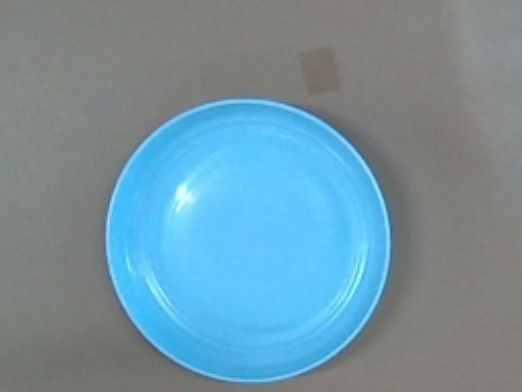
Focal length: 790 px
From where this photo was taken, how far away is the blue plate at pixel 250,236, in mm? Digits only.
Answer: 566
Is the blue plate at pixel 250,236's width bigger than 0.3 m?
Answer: no
